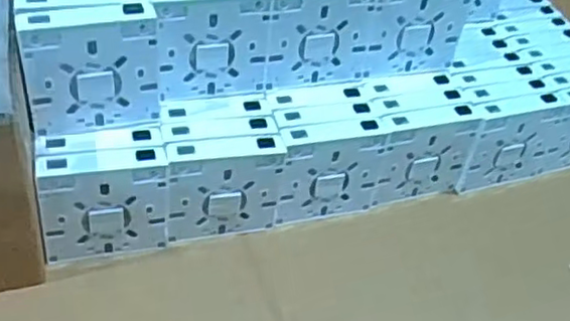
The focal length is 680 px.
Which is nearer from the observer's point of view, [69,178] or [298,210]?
[69,178]

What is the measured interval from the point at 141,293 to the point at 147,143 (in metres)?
0.109

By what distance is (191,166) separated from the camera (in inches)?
19.10

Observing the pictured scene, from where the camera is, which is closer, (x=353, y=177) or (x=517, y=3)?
(x=353, y=177)

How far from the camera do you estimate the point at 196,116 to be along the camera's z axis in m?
0.514

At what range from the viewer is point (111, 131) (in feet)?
1.597

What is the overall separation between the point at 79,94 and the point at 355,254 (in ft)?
0.801

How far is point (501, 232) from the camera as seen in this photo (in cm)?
57.6

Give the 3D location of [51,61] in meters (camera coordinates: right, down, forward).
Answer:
(-0.149, -0.063, 0.437)

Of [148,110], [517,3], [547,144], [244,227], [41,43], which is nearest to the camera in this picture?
[41,43]

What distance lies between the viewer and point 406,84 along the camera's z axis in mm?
579

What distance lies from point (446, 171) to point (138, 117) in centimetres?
26.8

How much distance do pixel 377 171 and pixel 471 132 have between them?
0.086 metres

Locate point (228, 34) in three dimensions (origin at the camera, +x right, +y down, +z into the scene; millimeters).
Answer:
(-42, -92, 498)

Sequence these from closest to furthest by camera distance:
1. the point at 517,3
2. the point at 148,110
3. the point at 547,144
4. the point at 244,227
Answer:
1. the point at 148,110
2. the point at 244,227
3. the point at 547,144
4. the point at 517,3

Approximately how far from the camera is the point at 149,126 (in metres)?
0.496

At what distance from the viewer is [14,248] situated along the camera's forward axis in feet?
1.472

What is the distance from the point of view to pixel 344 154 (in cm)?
52.9

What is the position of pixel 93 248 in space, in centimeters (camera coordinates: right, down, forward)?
(-14.1, 6.4, 50.2)

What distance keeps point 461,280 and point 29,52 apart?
346mm

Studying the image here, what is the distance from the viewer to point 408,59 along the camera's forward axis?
57.9 cm

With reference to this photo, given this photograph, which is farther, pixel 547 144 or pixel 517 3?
pixel 517 3

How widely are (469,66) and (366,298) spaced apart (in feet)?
0.783
